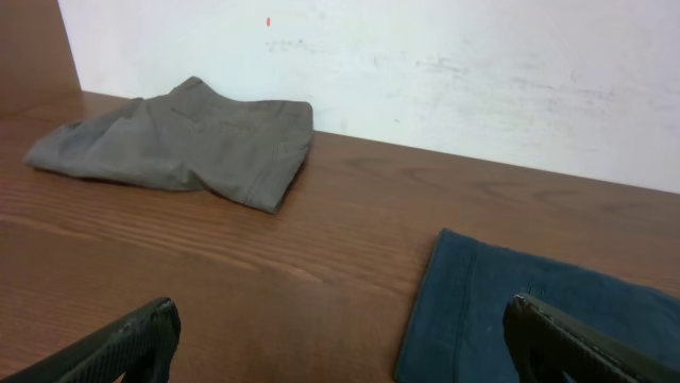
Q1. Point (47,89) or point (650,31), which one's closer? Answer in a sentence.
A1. Between point (650,31) and point (47,89), the one that comes first in depth is point (650,31).

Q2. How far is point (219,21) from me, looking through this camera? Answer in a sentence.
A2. The estimated depth of point (219,21) from the camera is 543 mm.

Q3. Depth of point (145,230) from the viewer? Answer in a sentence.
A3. The camera is separated from point (145,230) by 348 mm.

